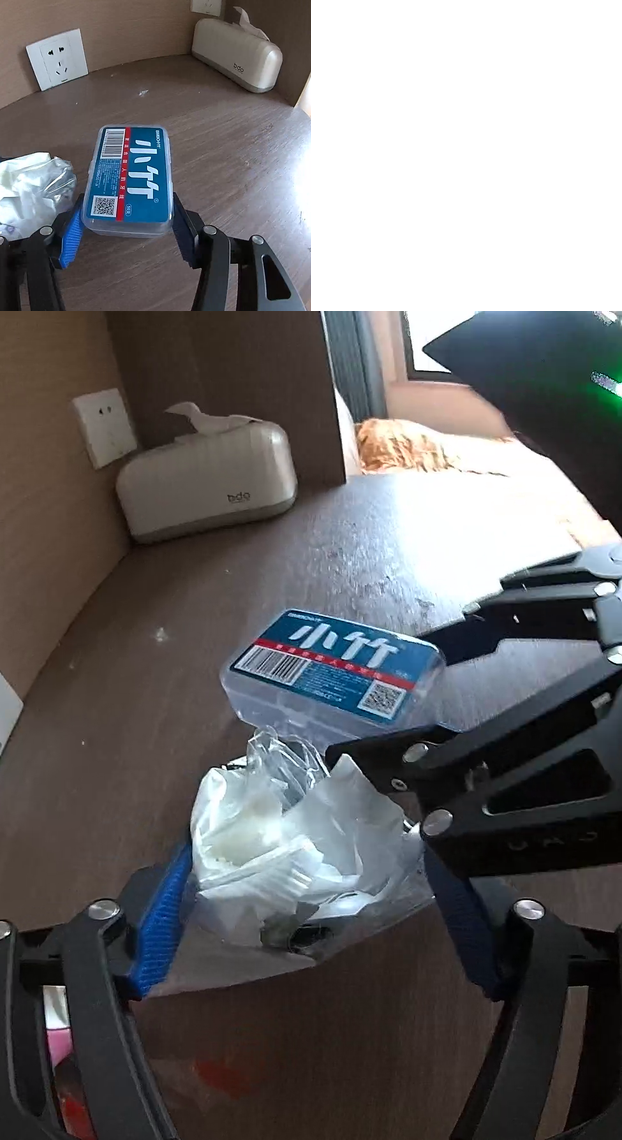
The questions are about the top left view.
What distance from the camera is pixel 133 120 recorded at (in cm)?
18.1

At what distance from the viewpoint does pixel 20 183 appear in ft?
0.276

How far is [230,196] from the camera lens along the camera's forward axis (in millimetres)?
136

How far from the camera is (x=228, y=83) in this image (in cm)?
25.5

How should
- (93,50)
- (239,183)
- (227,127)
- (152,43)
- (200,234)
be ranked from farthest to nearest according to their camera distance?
(152,43) → (93,50) → (227,127) → (239,183) → (200,234)

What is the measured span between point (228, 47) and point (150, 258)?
311 mm

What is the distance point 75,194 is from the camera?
125 mm

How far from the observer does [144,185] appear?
102 millimetres

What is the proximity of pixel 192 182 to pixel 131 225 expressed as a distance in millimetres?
70

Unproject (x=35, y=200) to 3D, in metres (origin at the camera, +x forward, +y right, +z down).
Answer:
(0.088, -0.076, 0.030)

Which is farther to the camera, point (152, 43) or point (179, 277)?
point (152, 43)

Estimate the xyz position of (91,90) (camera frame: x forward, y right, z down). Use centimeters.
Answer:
(21.8, -8.8, -9.4)

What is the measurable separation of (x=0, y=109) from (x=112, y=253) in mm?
292

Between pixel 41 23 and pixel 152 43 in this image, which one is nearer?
pixel 41 23

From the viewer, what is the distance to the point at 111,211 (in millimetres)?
91

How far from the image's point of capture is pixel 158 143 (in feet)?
0.399

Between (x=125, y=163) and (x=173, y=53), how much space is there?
29.6 cm

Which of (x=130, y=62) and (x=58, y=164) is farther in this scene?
(x=130, y=62)

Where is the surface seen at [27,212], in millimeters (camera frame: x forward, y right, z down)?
(83, -80, 38)

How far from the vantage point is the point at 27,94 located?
212 millimetres

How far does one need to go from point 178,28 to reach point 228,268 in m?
0.359

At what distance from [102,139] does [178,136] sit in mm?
80

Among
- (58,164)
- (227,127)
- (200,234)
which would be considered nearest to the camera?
(200,234)
